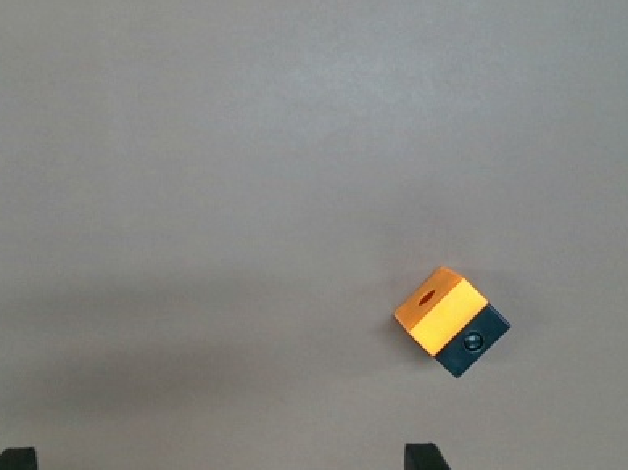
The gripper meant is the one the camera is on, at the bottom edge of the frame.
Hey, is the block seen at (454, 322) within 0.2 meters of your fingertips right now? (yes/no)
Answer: No
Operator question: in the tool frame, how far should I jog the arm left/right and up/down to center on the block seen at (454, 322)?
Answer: 0.190 meters right, 0.073 meters down
